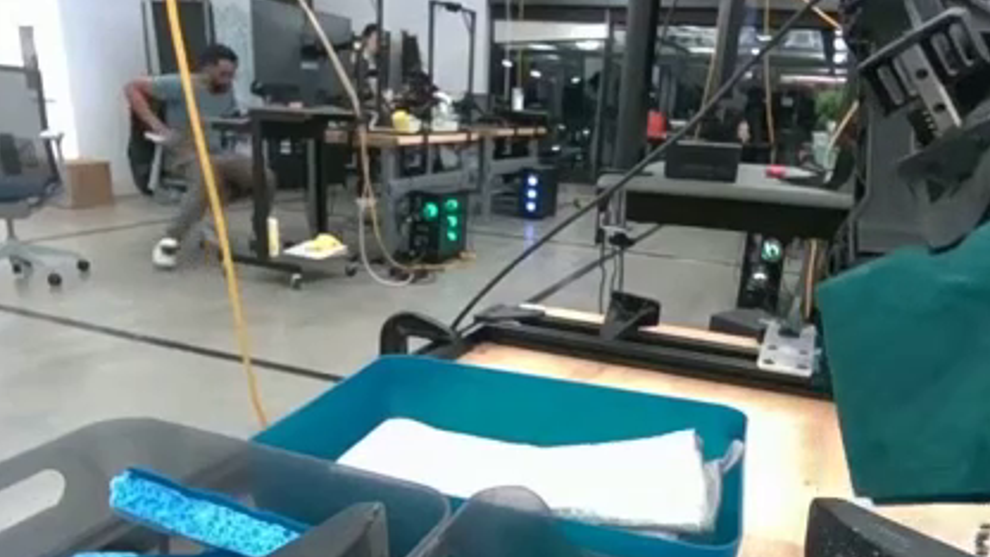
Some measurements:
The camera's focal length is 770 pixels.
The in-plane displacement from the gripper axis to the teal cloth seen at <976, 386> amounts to 18 cm right and 5 cm down.
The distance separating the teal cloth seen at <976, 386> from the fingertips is 28 cm.
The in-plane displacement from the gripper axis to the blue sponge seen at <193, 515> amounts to 13 cm left and 9 cm down.
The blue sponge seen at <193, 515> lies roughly 22 cm from the fingertips.
